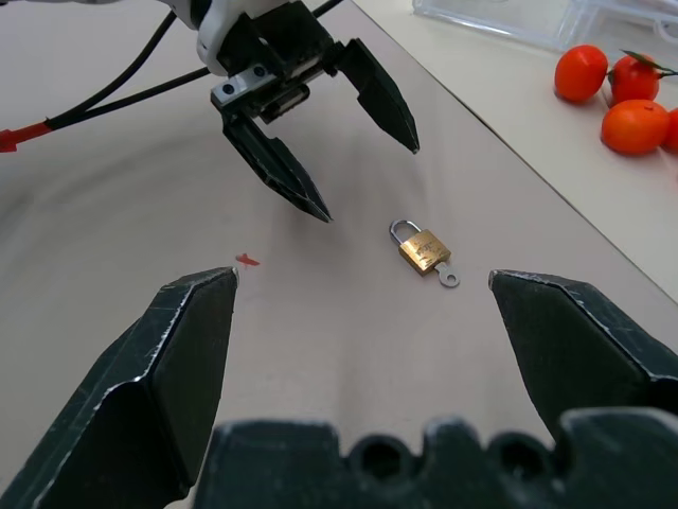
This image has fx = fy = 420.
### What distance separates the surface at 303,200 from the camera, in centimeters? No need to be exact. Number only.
22

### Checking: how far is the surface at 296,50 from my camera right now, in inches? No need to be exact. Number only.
9

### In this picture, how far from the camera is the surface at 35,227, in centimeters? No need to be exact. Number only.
27

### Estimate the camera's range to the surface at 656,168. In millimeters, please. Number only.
315

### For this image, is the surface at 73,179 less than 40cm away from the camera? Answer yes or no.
yes

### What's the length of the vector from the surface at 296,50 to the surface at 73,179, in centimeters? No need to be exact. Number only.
18

